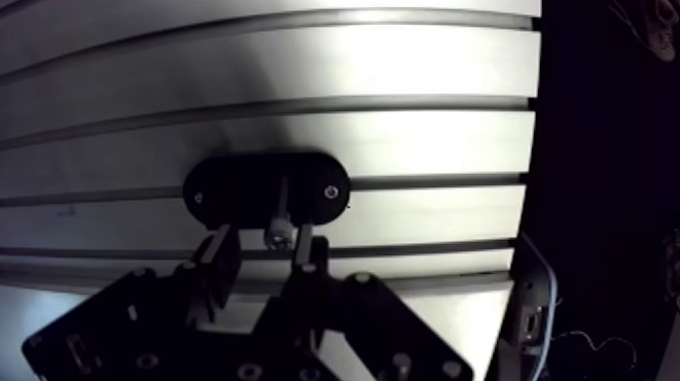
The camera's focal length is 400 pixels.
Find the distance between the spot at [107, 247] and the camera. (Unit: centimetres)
roughly 26.3 cm
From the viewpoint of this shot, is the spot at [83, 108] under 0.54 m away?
yes
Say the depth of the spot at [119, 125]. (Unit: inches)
roughly 9.0 in
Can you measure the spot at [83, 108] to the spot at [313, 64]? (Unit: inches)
roughly 6.1 in
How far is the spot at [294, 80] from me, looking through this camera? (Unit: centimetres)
roughly 21.4 cm
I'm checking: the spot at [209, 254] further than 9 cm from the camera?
yes
